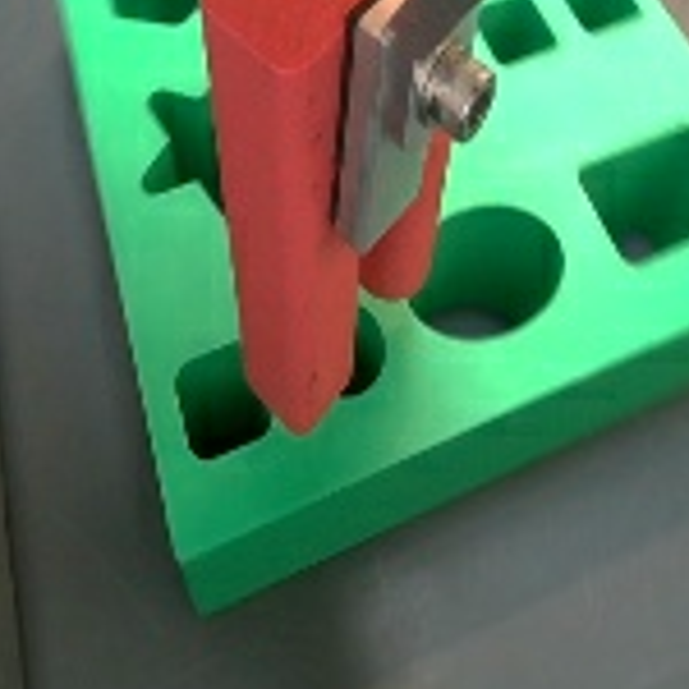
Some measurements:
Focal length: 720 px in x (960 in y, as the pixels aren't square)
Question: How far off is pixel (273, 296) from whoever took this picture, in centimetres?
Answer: 15.7 centimetres

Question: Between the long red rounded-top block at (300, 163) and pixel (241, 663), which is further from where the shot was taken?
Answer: pixel (241, 663)

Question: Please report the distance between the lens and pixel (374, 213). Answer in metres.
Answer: 0.138 metres

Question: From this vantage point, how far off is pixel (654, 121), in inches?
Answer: 10.8 inches

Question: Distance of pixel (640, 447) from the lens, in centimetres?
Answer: 27.9 centimetres

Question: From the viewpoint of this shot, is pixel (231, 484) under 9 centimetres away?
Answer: no

